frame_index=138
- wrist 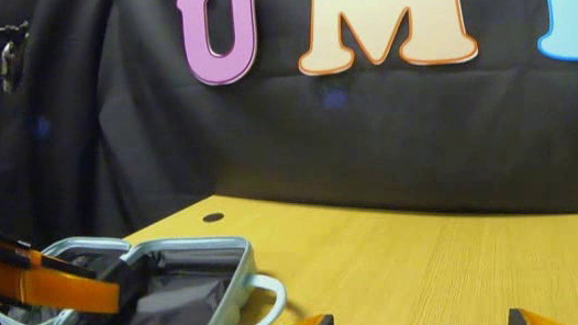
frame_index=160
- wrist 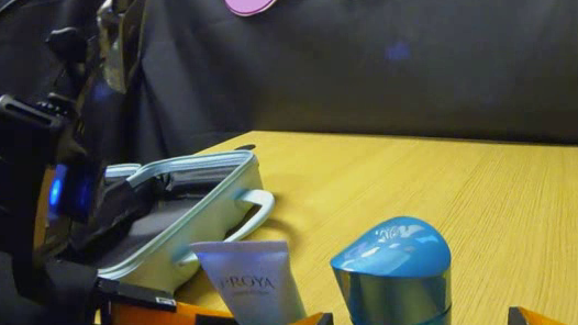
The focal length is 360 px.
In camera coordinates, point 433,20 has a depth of 57.8 cm.
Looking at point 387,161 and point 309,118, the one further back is point 309,118.
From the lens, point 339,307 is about 29.8 cm away.
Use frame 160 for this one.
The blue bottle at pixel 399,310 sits 11.9 cm from the camera.
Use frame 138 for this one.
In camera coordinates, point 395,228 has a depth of 70.2 cm.
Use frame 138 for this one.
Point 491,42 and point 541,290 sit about 54.7 cm from each other.
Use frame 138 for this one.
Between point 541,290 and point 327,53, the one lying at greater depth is point 327,53.
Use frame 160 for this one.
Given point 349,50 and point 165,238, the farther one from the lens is point 349,50.
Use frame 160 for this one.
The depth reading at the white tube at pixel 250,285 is 17.2 cm.
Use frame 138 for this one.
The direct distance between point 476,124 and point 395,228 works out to 30.4 cm.
